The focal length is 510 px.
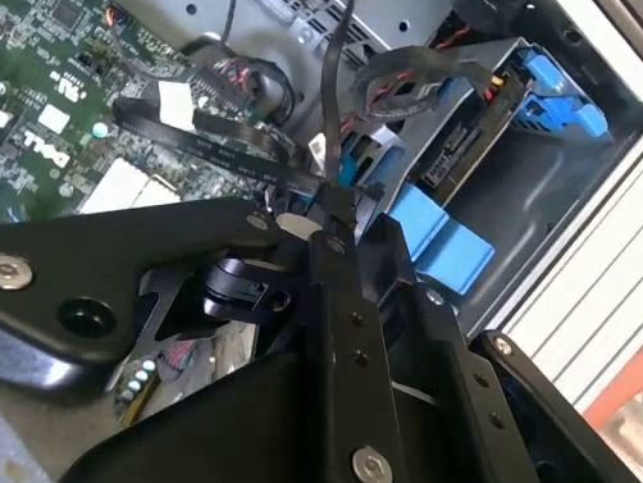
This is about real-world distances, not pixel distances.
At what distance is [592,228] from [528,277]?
245 millimetres

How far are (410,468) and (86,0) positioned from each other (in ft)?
0.99

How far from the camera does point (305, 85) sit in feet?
1.08

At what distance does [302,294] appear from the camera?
0.344ft

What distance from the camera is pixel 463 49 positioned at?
0.24 metres

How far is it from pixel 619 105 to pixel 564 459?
6.90 inches

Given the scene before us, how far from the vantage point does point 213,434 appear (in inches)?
2.63

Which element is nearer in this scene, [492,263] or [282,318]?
[282,318]

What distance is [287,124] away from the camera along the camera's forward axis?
0.33 m

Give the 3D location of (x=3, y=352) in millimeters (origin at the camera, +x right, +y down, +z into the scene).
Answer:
(-39, 14, 63)

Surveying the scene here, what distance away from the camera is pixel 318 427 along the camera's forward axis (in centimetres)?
6.8

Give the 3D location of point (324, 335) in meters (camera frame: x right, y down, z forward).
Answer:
(0.001, 0.016, 0.085)

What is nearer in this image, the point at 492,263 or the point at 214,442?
the point at 214,442

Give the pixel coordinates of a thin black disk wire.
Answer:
(331, 77)

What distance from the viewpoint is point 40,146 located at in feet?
0.98

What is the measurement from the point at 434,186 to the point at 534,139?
101 mm

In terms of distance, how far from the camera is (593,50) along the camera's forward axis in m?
0.20

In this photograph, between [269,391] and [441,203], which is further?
[441,203]
